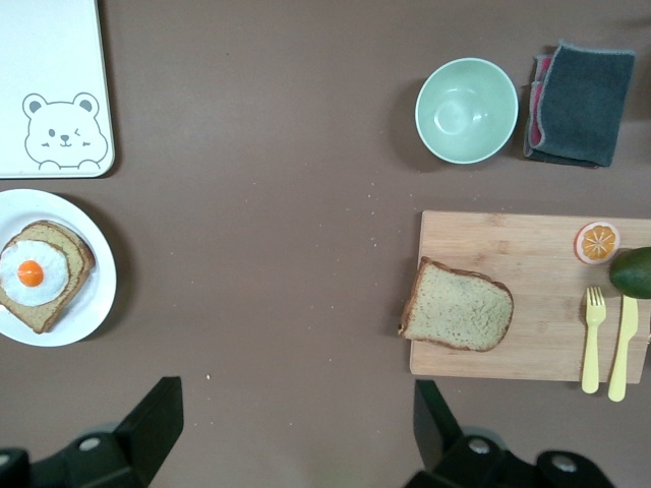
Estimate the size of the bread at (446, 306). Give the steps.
Physical span ≈ 14.0 cm
Opposite edges: (411, 296), (508, 325)
Span in the image = √((508 − 411)² + (325 − 296)²) = 101 px
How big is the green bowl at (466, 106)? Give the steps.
Physical span ≈ 12.1 cm
Opposite edges: (466, 58), (466, 163)
Span in the image = 163 − 58 = 105 px
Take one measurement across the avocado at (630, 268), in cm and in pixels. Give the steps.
Physical span ≈ 5.9 cm
Opposite edges: (630, 250), (630, 296)
Span in the image = 296 − 250 = 46 px
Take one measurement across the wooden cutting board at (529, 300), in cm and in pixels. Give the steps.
Physical span ≈ 23.8 cm
Opposite edges: (527, 378), (533, 215)
Span in the image = √((533 − 527)² + (378 − 215)²) = 163 px
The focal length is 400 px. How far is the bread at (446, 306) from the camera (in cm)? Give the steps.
Depth = focal length × physical span ÷ span in the image = 400 × 14.0 ÷ 101 = 55.4 cm
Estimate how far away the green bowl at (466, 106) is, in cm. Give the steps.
Depth = focal length × physical span ÷ span in the image = 400 × 12.1 ÷ 105 = 46.1 cm
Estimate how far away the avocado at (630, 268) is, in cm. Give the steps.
Depth = focal length × physical span ÷ span in the image = 400 × 5.9 ÷ 46 = 51.3 cm
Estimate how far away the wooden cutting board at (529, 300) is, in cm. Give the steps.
Depth = focal length × physical span ÷ span in the image = 400 × 23.8 ÷ 163 = 58.4 cm
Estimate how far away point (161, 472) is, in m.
0.637
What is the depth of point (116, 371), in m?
0.605
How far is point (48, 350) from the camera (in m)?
0.602
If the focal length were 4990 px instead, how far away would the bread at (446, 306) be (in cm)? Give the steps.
Depth = focal length × physical span ÷ span in the image = 4990 × 14.0 ÷ 101 = 691.7 cm
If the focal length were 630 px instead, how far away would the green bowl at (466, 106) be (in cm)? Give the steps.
Depth = focal length × physical span ÷ span in the image = 630 × 12.1 ÷ 105 = 72.6 cm
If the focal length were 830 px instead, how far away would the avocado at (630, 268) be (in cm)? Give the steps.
Depth = focal length × physical span ÷ span in the image = 830 × 5.9 ÷ 46 = 106.5 cm
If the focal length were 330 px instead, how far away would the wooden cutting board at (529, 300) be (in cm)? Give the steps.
Depth = focal length × physical span ÷ span in the image = 330 × 23.8 ÷ 163 = 48.2 cm
